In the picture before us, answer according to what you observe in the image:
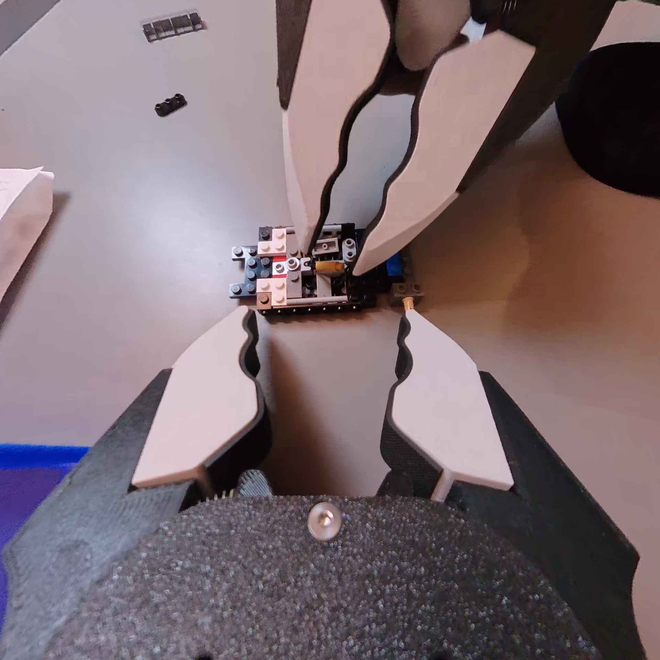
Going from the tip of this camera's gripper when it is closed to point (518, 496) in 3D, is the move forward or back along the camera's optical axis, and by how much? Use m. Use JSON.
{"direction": "back", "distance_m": 0.086}

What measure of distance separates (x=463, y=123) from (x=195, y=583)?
0.137 metres

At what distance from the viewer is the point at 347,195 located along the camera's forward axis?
0.600 ft

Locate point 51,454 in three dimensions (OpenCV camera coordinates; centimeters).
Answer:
(-12.2, 5.5, 12.1)

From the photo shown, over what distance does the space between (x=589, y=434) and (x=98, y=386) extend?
0.249 metres

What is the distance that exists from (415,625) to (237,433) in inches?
1.88

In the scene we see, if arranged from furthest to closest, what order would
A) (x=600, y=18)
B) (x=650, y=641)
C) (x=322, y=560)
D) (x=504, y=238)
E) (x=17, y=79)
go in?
(x=17, y=79) > (x=504, y=238) > (x=650, y=641) > (x=600, y=18) > (x=322, y=560)

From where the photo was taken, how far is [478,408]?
3.00 inches

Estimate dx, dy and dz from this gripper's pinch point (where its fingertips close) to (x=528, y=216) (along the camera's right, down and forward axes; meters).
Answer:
(0.128, -0.063, 0.033)

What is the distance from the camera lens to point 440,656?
3.6 cm

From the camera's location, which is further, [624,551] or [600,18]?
[624,551]

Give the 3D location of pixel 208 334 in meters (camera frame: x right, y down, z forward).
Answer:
(-0.045, 0.002, 0.103)

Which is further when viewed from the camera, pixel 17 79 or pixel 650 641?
pixel 17 79

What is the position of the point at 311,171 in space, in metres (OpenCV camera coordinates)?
(-0.007, -0.063, 0.110)

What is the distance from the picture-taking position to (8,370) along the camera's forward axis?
0.480 feet

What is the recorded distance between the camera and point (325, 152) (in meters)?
0.105

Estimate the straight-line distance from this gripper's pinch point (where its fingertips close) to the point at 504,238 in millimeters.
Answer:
123

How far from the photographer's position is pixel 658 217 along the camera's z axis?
176 millimetres

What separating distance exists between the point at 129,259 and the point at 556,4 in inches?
8.32

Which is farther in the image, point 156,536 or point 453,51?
point 453,51

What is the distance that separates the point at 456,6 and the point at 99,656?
0.179 metres

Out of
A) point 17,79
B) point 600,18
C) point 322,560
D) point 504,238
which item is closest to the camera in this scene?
point 322,560

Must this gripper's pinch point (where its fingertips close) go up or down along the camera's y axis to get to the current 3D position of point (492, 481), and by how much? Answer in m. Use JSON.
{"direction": "down", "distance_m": 0.042}

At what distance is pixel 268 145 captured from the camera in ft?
0.644

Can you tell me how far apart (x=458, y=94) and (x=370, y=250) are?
0.058 metres

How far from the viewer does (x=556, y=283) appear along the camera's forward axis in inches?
6.37

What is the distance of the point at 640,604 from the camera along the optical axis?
11.5cm
